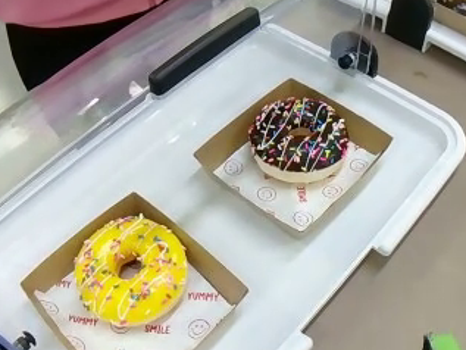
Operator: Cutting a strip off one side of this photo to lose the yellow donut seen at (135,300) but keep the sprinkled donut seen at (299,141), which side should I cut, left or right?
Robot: left
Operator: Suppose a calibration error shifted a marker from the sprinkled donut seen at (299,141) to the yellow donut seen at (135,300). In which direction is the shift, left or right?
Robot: left
